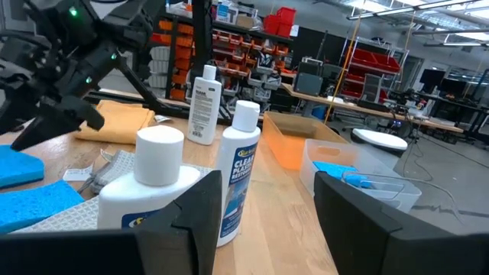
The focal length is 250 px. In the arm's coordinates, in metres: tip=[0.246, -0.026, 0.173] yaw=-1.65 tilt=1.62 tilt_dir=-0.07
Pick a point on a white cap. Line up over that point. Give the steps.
White cap: at (160, 138)
Going straight down, the gripper lands: below the picture
Error right in the picture ~ -0.060 m
Error up in the picture ~ 0.034 m
Picture right, in the arm's axes = (cos(yaw), sin(yaw)) = (cos(-1.65), sin(-1.65)) = (-0.079, -0.997)
Picture up, in the arm's axes = (-sin(yaw), cos(yaw)) = (0.997, -0.079)
Move = error right * picture right + error up * picture up = -0.060 * (-0.079, -0.997) + 0.034 * (0.997, -0.079) = (0.039, 0.057) m
Goal = tip + move = (0.246, -0.026) + (0.039, 0.057) = (0.285, 0.031) m
Length of the move = sqrt(0.039**2 + 0.057**2) = 0.069 m
Lined up before the move (within 0.02 m)? 0.069 >= 0.02, so no
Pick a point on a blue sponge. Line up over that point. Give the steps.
Blue sponge: at (27, 205)
Going straight down, the gripper lands: below the picture
Error right in the picture ~ -0.233 m
Error up in the picture ~ 0.142 m
Picture right, in the arm's axes = (cos(yaw), sin(yaw)) = (cos(-1.65), sin(-1.65)) = (-0.079, -0.997)
Picture up, in the arm's axes = (-sin(yaw), cos(yaw)) = (0.997, -0.079)
Move = error right * picture right + error up * picture up = -0.233 * (-0.079, -0.997) + 0.142 * (0.997, -0.079) = (0.160, 0.221) m
Goal = tip + move = (0.246, -0.026) + (0.160, 0.221) = (0.406, 0.195) m
Length of the move = sqrt(0.160**2 + 0.221**2) = 0.273 m
Lined up before the move (within 0.02 m)? 0.273 >= 0.02, so no
